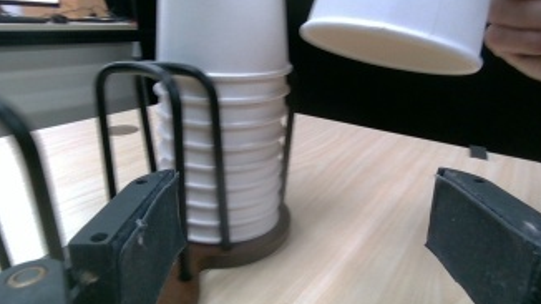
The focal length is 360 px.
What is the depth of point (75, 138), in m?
0.459
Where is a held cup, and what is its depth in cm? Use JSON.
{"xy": [407, 9], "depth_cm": 14.6}
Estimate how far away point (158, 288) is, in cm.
8.6
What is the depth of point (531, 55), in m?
0.225
